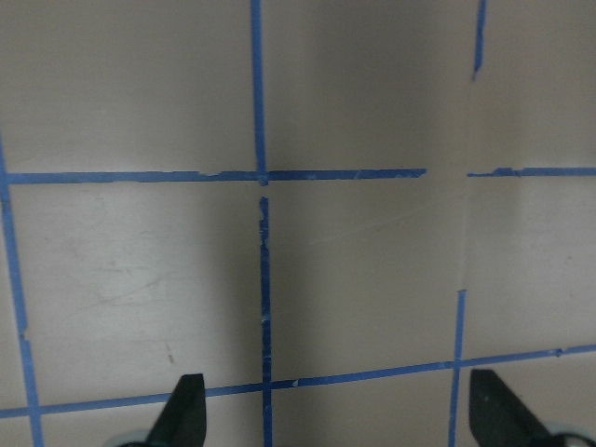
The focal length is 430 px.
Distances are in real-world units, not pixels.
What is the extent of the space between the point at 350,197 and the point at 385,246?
0.071 metres

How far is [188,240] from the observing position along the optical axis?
1.454ft

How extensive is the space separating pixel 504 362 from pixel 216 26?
529 millimetres

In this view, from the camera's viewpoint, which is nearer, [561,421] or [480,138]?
[480,138]

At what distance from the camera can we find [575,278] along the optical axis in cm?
56.5

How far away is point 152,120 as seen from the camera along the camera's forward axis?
414 millimetres

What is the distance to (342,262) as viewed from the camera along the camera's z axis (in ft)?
1.594

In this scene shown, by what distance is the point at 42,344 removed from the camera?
0.431 metres

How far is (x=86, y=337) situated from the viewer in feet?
1.440

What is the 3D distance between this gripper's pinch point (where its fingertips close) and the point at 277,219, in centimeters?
30.9

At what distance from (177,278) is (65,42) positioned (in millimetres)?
243

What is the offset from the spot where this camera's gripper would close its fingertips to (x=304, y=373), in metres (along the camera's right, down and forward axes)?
(-0.007, 0.115, 0.342)

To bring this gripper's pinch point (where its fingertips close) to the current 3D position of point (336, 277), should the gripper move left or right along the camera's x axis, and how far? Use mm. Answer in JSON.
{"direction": "right", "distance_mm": 28}

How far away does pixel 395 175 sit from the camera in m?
0.481

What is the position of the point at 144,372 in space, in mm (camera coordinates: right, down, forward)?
(-166, 157, 460)

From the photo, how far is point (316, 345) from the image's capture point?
0.498m

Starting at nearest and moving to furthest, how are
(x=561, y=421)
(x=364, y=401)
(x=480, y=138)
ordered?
(x=480, y=138)
(x=364, y=401)
(x=561, y=421)

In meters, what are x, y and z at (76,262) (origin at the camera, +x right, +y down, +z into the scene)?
(-0.219, 0.036, 0.423)

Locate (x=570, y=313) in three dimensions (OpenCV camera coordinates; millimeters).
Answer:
(360, 117, 574)

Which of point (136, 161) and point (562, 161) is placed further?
point (562, 161)

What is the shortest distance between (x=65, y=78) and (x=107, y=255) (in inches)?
6.64

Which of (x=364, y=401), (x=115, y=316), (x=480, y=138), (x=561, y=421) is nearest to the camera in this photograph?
(x=115, y=316)

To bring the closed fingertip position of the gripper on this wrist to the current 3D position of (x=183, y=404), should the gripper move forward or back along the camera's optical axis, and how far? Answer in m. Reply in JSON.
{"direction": "back", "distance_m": 0.036}

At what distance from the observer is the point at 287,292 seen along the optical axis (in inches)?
18.82

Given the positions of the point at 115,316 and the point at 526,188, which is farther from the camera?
the point at 526,188

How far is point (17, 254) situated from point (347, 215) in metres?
0.331

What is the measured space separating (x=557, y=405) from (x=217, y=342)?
48.3 cm
